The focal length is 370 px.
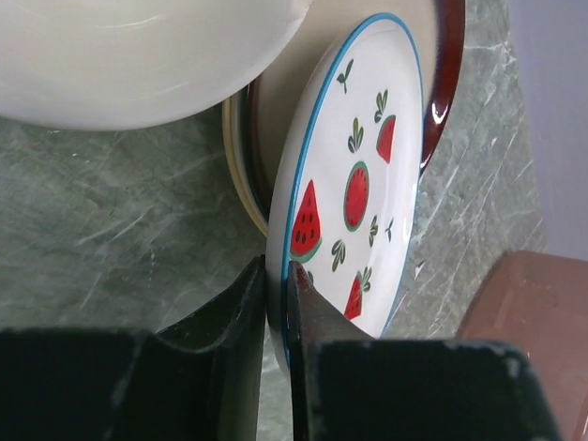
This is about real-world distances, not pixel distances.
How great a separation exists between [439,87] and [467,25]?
0.138 meters

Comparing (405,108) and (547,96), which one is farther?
(547,96)

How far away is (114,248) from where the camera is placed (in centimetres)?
19.2

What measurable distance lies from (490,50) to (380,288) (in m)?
0.316

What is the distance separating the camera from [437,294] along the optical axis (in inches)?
17.42

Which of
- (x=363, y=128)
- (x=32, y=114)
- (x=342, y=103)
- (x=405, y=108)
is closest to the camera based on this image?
(x=32, y=114)

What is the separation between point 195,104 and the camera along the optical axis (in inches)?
3.73

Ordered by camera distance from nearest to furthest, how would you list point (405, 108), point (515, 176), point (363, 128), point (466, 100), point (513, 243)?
1. point (363, 128)
2. point (405, 108)
3. point (466, 100)
4. point (515, 176)
5. point (513, 243)

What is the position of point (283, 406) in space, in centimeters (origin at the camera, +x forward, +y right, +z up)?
(30.5, -0.9, -15.6)

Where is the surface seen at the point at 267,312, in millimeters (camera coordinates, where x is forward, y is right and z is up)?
(134, -10, -34)

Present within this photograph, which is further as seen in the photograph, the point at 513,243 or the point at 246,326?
the point at 513,243

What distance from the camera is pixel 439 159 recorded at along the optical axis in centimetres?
38.1

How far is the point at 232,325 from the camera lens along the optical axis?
0.267ft

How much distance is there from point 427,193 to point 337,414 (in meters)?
0.377

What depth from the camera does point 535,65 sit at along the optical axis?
1.485ft

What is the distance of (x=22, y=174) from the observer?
0.160 metres

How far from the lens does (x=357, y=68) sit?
0.187 m

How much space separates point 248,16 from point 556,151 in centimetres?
58.7

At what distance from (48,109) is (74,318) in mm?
141

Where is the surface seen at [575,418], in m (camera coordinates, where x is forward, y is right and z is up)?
(0.374, 0.290, -0.203)

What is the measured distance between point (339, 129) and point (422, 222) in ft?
0.750

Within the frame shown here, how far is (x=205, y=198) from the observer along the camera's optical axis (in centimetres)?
22.0

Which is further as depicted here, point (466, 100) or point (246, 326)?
point (466, 100)
